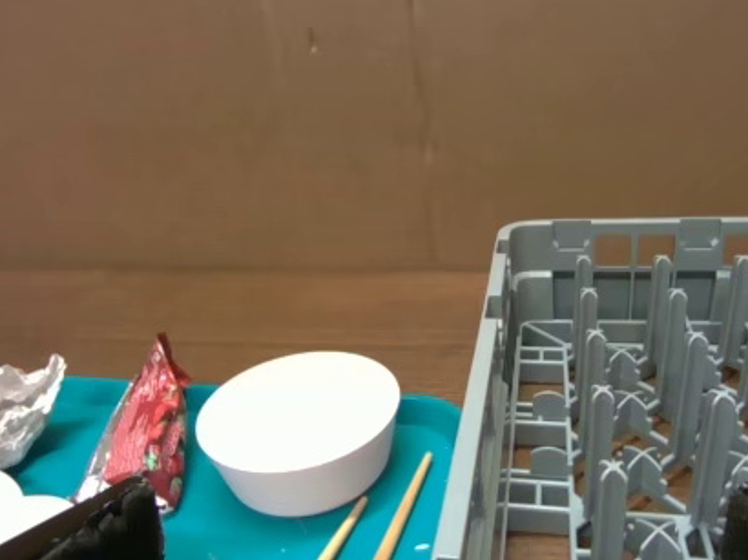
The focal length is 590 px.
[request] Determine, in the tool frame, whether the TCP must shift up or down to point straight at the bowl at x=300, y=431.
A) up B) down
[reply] B
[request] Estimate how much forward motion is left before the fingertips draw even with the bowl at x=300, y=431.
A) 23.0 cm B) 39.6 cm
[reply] A
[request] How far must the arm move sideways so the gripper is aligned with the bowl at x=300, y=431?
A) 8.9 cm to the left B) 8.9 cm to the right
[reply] A
